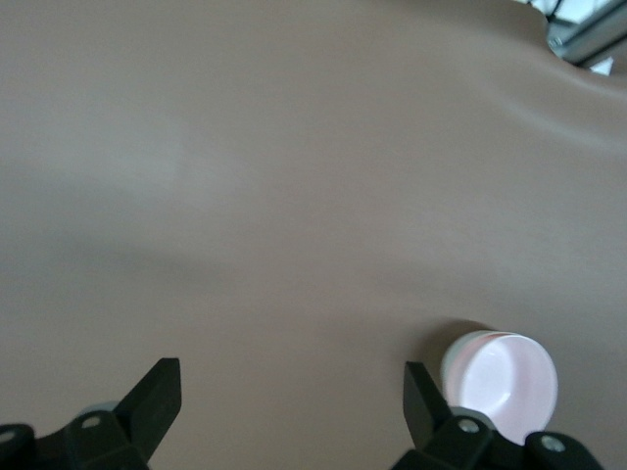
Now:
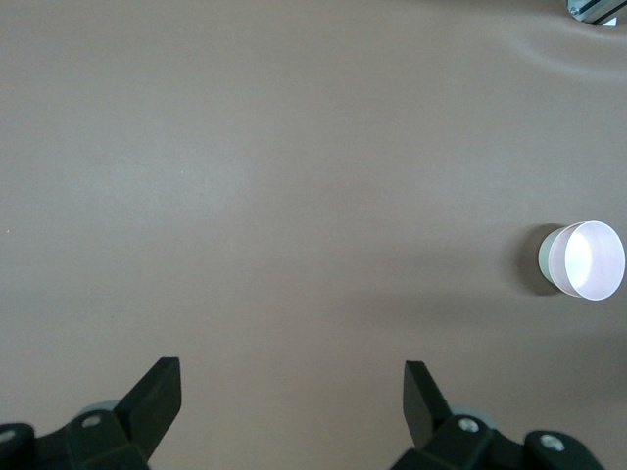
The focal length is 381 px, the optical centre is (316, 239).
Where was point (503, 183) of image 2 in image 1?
[415, 253]
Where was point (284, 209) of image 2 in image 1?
[115, 226]
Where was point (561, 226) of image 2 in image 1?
[483, 329]
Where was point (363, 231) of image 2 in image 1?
[214, 278]
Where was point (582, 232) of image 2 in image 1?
[506, 345]
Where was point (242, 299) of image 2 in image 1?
[38, 332]
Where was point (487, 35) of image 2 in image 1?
[431, 52]
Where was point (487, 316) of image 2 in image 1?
[360, 426]
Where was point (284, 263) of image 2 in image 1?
[102, 298]
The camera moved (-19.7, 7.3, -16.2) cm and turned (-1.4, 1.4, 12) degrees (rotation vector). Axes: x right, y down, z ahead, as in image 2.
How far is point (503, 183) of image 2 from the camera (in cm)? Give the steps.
Same point in image 1: (415, 253)
Lens distortion: small
Without the rotation = (415, 253) rotated by (1.4, -1.4, -12) degrees = (405, 224)
Parallax in x = 405 - 503 = -98 px
Pixels from centre = 405 - 316 = 89 px
Depth = (focal length * move right - pixels from centre * move ahead) / parallax = (381 * (-19.7) - 89 * (-16.2)) / (-98) = (-7505.7 - (-1441.8)) / (-98) = -6063.9 / (-98) = 61.9 cm
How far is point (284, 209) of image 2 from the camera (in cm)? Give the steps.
Same point in image 1: (115, 226)
Lens distortion: small
Without the rotation = (115, 226) rotated by (1.4, -1.4, -12) degrees = (104, 260)
Parallax in x = 104 - 284 = -180 px
Pixels from centre = 104 - 316 = -212 px
Depth = (focal length * move right - pixels from centre * move ahead) / parallax = (381 * (-19.7) - (-212) * (-16.2)) / (-180) = (-7505.7 - 3434.4) / (-180) = -10940.1 / (-180) = 60.8 cm
